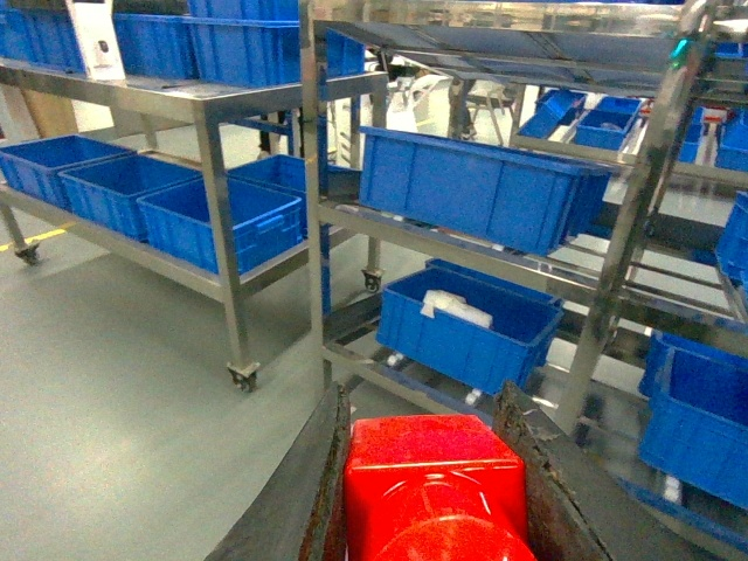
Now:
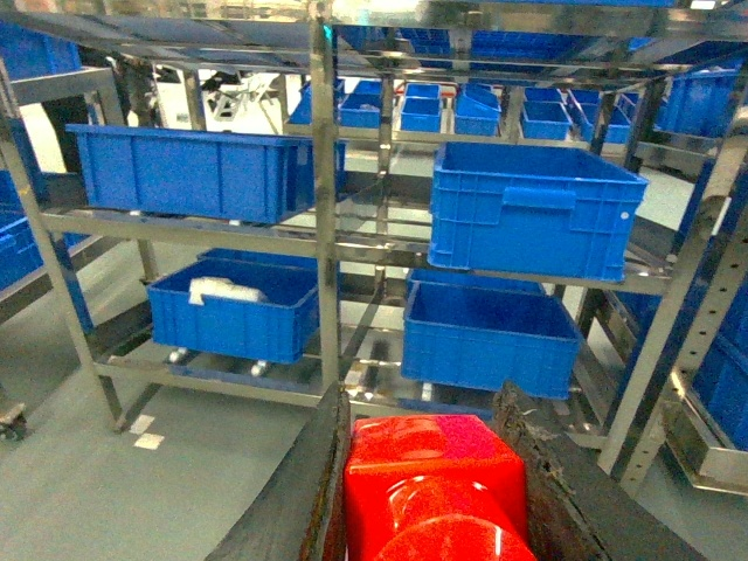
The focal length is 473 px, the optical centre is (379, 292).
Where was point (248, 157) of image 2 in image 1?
[533, 181]
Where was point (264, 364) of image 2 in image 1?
[479, 393]
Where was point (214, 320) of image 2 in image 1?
[440, 336]
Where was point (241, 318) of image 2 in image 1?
[468, 341]
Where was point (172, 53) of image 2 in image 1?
[457, 62]
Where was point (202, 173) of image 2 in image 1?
[478, 190]
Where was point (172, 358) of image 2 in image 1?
[390, 361]
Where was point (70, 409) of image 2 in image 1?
[288, 378]
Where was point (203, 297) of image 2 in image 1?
[436, 311]
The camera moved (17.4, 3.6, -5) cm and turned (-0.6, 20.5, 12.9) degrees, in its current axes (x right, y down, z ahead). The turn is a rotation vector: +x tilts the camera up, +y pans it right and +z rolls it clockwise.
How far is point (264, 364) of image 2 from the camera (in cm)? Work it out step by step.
In image 1: (479, 393)
Lens distortion: small
Without the rotation = (479, 393) rotated by (0.6, -20.5, -12.9) degrees = (328, 381)
Parallax in x = 328 - 264 = 64 px
Pixels from centre = 328 - 379 = -51 px
Depth = (focal length * move right - pixels from centre * move ahead) / parallax = (473 * 17.4 - (-51) * (-5)) / 64 = (8230.2 - 255) / 64 = 7975.2 / 64 = 124.6 cm
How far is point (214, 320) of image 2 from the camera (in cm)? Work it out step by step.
In image 1: (440, 336)
Lens distortion: small
Without the rotation = (440, 336) rotated by (0.6, -20.5, -12.9) degrees = (278, 336)
Parallax in x = 278 - 214 = 64 px
Pixels from centre = 278 - 379 = -101 px
Depth = (focal length * move right - pixels from centre * move ahead) / parallax = (473 * 17.4 - (-101) * (-5)) / 64 = (8230.2 - 505) / 64 = 7725.2 / 64 = 120.7 cm
